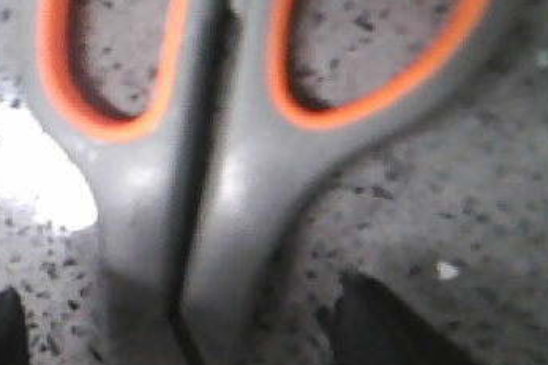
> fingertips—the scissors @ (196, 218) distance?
Approx. 2.3 centimetres.
